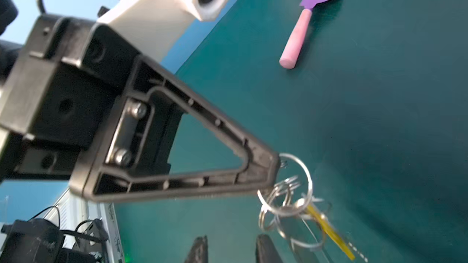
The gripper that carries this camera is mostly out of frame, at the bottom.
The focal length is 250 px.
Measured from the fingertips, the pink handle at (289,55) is 33.7 centimetres away.
